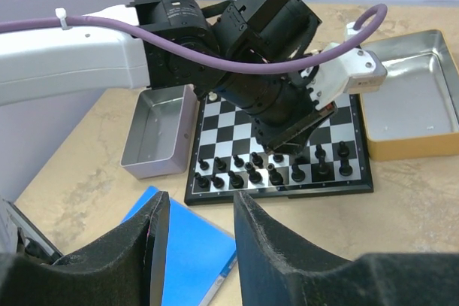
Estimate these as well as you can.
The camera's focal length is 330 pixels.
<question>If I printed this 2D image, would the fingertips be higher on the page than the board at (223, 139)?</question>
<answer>No</answer>
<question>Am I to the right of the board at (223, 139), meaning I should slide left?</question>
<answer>No</answer>
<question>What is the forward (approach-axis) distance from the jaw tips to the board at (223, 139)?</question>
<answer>Approximately 12.1 inches</answer>
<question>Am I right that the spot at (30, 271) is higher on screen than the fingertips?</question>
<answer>No</answer>
